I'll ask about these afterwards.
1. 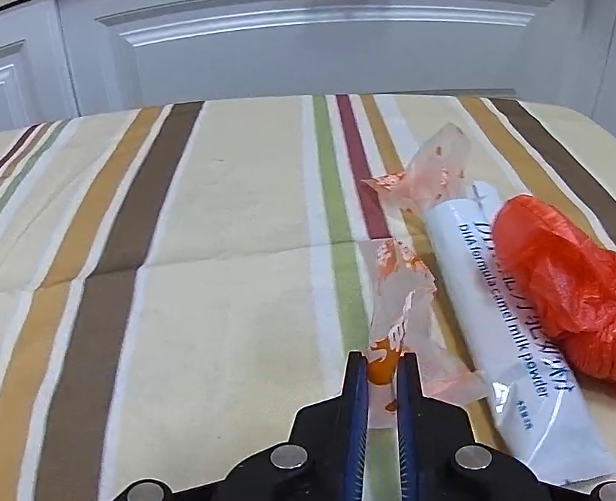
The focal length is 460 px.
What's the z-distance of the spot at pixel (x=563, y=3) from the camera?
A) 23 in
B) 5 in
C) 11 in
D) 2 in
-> A
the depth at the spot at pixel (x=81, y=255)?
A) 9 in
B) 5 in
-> A
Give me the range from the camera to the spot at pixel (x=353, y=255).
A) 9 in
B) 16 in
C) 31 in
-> A
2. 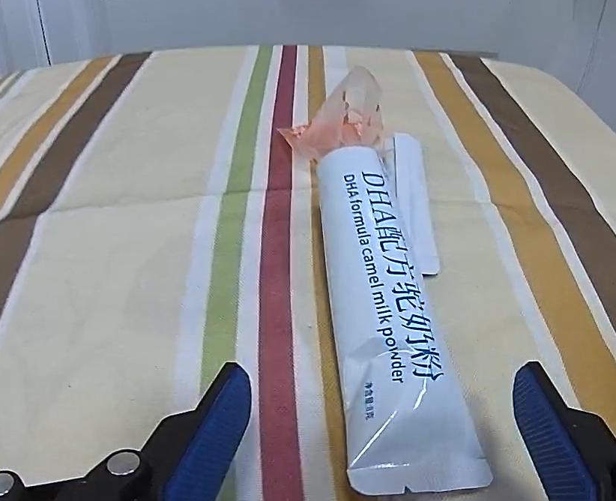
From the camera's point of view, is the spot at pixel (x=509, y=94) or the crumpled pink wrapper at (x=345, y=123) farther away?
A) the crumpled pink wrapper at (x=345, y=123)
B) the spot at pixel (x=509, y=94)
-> B
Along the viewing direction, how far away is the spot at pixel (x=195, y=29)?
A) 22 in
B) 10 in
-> A
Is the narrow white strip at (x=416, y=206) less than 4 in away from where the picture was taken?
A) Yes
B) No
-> B
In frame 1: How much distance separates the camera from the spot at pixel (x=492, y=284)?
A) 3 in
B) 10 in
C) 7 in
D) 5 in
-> C
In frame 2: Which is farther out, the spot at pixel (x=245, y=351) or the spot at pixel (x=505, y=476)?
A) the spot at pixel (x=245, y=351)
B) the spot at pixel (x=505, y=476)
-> A
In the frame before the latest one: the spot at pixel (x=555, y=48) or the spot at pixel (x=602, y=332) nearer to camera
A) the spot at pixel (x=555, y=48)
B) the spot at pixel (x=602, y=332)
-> B
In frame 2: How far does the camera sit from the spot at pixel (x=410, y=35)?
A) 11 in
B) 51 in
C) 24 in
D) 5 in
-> C
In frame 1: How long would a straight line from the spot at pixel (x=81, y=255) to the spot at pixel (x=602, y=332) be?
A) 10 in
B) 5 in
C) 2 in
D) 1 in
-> A
